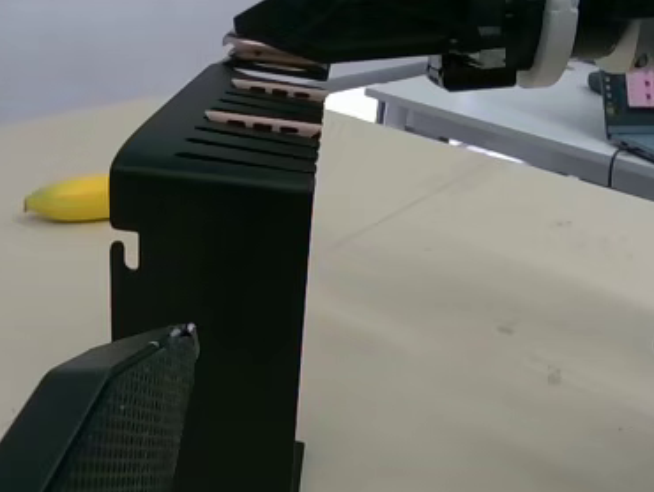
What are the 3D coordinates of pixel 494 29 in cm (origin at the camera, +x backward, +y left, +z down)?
(-24.6, -5.9, -7.6)

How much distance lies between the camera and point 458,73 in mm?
259

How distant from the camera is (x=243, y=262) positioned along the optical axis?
0.168m

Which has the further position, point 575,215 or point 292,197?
point 575,215

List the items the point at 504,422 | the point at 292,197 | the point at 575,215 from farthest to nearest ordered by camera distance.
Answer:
1. the point at 575,215
2. the point at 504,422
3. the point at 292,197

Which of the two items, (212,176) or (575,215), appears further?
(575,215)

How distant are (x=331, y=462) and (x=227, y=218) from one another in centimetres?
18.5

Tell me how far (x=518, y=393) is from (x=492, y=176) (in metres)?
0.398

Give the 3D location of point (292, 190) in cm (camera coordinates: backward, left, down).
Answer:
(-16.2, 0.8, -1.3)

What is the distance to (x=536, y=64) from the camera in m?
0.258

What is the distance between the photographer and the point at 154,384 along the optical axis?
0.285 ft

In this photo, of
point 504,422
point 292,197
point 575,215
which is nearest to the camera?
point 292,197

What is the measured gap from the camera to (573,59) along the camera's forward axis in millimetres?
269

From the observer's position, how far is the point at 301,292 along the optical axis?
17.1 cm

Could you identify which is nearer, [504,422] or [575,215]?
[504,422]

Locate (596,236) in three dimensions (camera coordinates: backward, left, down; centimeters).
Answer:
(-60.6, -24.0, -0.8)

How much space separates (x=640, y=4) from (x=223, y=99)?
155mm

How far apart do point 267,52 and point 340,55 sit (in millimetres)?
24

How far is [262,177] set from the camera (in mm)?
164

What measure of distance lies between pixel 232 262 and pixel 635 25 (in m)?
0.186

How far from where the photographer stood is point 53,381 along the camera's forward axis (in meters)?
0.075

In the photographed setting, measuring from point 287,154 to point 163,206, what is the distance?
0.111 ft

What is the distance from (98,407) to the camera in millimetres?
71
